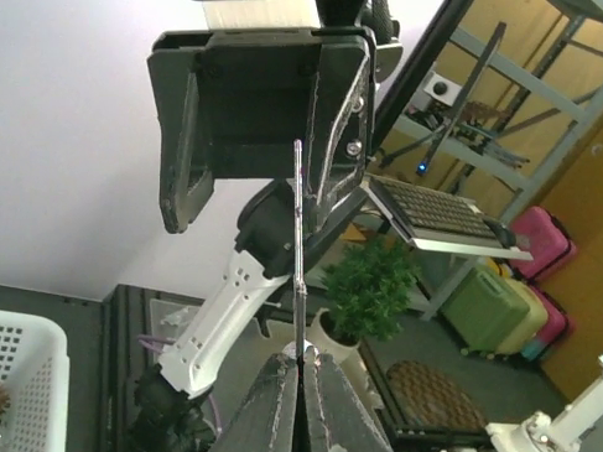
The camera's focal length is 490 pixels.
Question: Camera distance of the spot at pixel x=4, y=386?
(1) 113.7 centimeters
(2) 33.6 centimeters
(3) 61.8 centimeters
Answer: 3

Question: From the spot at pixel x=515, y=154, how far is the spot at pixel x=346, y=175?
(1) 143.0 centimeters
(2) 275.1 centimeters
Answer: 2

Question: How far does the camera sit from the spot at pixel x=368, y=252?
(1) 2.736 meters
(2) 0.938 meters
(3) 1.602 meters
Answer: 2

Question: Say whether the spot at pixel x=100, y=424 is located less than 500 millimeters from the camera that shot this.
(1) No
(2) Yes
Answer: 1

